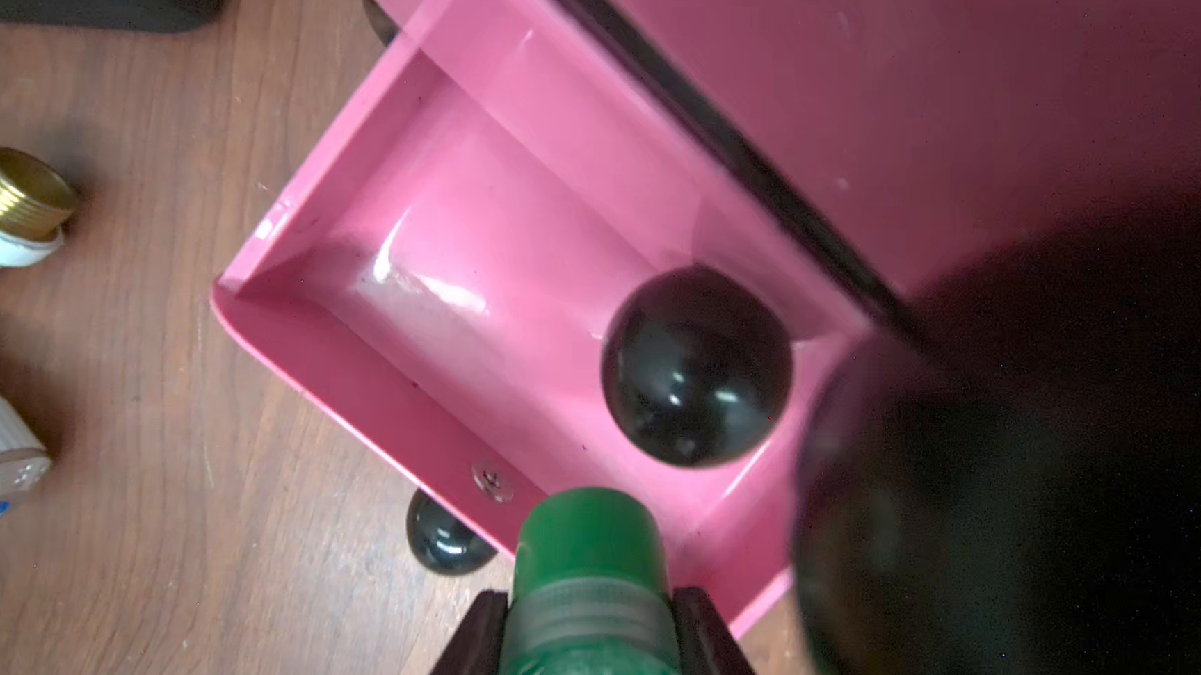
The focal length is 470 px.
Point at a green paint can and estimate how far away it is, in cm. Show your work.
Location: (576, 674)
Opposite edges: (510, 609), (674, 629)
Apparent size = √((674 - 510)² + (629 - 609)²) = 165 px
Physical size ≈ 2.8 cm
Distance = focal length × physical size / apparent size = 470 × 2.8 / 165 = 8.0 cm
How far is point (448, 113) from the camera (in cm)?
15.3
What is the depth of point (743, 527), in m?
0.182
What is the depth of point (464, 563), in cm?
15.0
